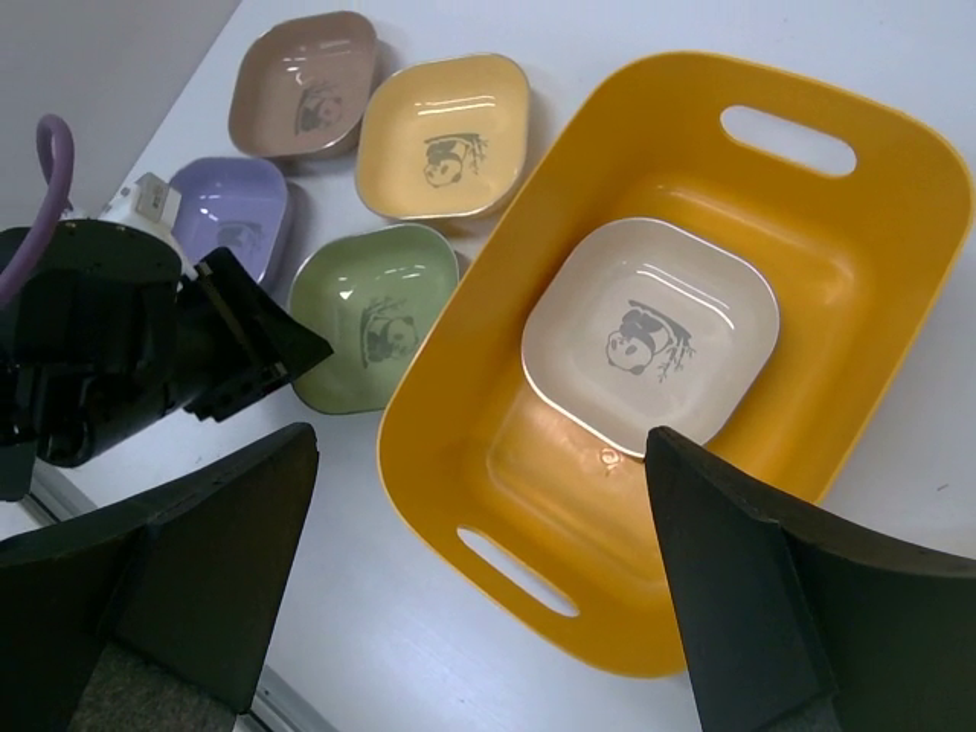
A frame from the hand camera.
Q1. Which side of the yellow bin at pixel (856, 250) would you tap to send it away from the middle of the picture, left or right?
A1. Left.

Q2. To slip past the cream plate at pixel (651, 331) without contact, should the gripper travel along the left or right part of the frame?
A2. Left.

